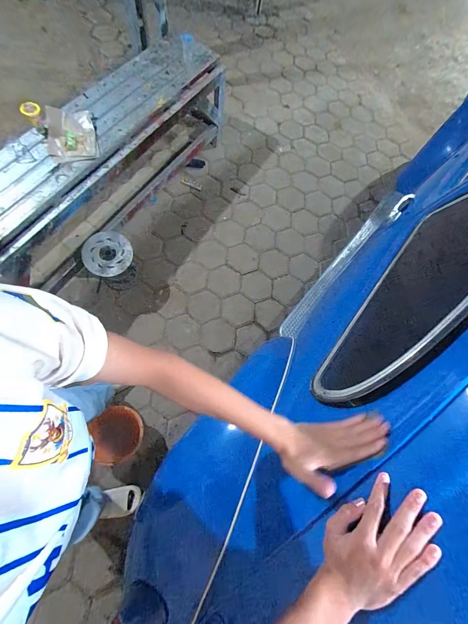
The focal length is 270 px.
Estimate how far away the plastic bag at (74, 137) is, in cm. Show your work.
Edges: (61, 109), (61, 162)
Real span ≈ 26.1 cm
Span in pixels = 162 − 109 = 53 px
Distance from the camera = focal length × real span ÷ span in pixels = 270 × 26.1 ÷ 53 = 133.0 cm
